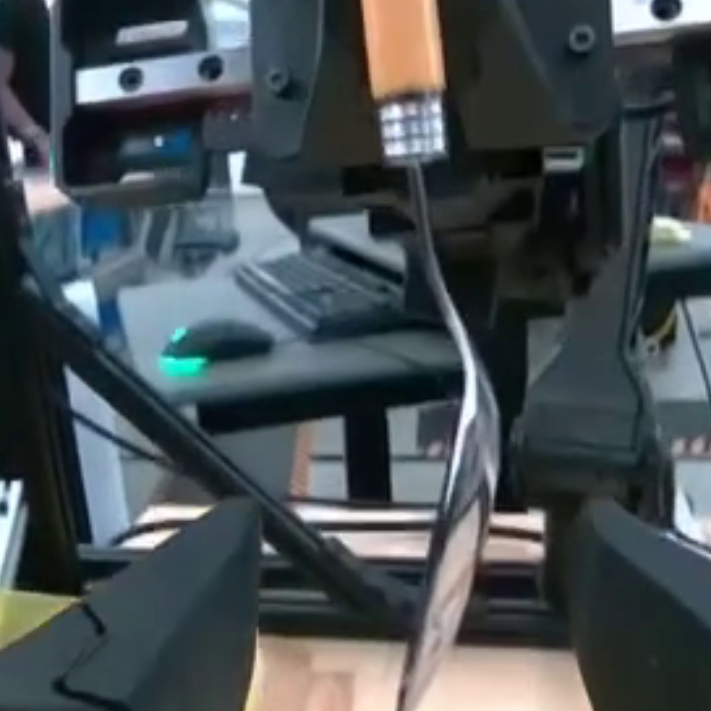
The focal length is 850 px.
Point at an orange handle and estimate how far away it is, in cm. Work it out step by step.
Pixel: (411, 22)
Endpoints: (361, 10), (434, 2)
Size in pixels = sqrt((434 - 361)^2 + (10 - 2)^2) = 73 px
True size: about 1.2 cm
Depth = focal length * true size / size in pixels = 850 * 1.2 / 73 = 14.0 cm
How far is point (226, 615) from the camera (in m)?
0.09
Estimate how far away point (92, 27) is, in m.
0.21
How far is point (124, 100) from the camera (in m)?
0.20
